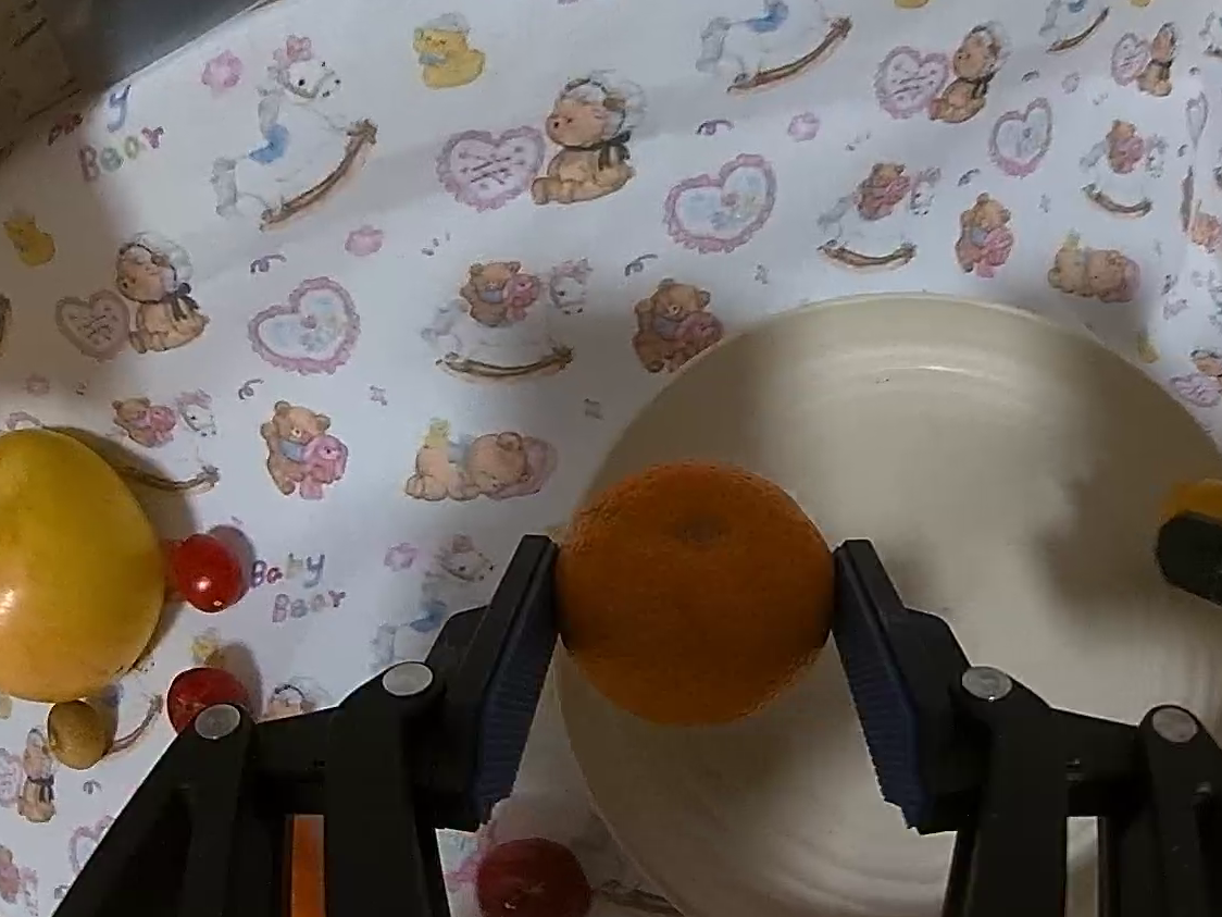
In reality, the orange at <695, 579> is 47 millimetres wide.
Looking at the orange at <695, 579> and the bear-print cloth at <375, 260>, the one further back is the bear-print cloth.
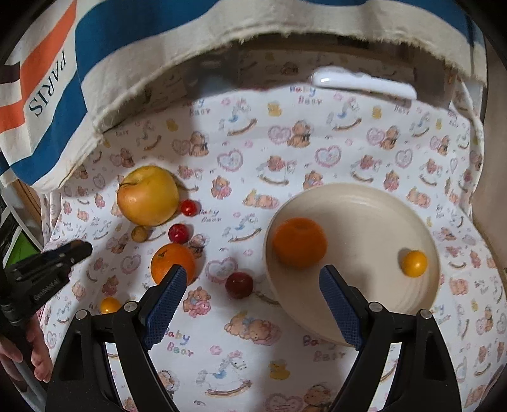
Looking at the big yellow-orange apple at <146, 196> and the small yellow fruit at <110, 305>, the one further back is the big yellow-orange apple.
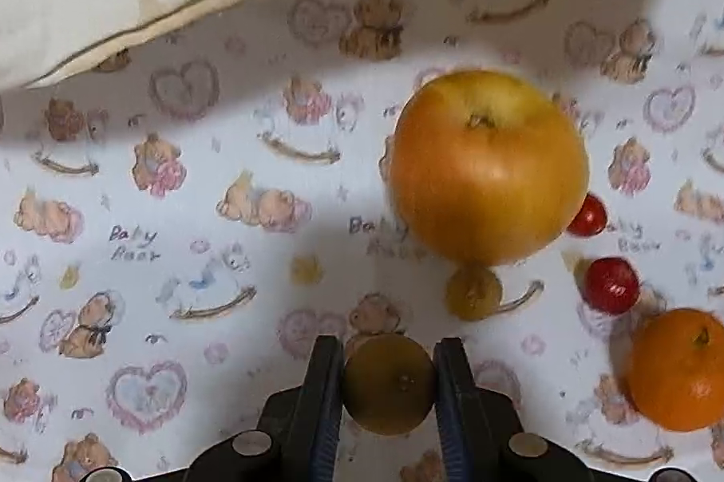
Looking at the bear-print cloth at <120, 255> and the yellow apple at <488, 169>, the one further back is the bear-print cloth.
